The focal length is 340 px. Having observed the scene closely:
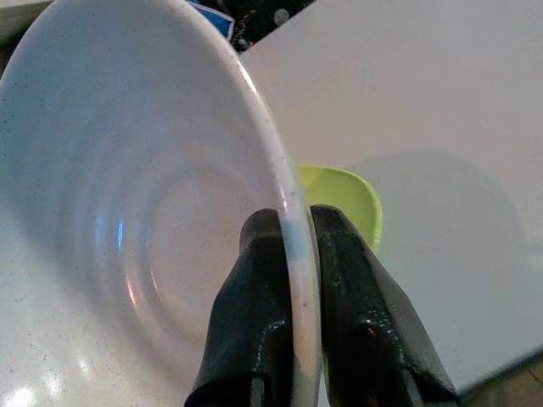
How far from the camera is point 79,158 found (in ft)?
0.461

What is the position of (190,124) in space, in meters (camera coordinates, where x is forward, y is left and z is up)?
(0.120, 0.028, 0.026)

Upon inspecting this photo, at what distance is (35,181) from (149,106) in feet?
0.204

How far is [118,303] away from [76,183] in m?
0.054

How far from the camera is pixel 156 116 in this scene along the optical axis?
0.412ft

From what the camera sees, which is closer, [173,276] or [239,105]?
[239,105]

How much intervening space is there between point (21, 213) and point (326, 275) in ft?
0.457

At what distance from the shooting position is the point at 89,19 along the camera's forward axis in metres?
0.100

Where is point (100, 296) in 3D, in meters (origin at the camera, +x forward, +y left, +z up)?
(0.148, 0.074, -0.042)

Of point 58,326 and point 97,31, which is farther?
point 58,326

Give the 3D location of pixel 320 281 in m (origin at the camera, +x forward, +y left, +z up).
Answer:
(0.064, -0.009, -0.016)

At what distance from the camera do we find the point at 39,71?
4.67 inches

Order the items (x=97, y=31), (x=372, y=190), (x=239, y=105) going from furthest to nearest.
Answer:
(x=372, y=190)
(x=97, y=31)
(x=239, y=105)

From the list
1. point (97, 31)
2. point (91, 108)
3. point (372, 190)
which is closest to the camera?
point (97, 31)

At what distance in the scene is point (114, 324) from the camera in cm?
14.5

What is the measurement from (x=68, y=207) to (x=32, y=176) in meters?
0.018

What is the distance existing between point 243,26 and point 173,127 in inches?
34.68

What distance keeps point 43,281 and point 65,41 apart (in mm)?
100

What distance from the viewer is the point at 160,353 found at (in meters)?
0.137

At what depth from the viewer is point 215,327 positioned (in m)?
0.061

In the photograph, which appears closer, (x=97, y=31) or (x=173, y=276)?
(x=97, y=31)

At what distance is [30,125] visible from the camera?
13.1cm

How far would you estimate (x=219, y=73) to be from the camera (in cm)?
6.6
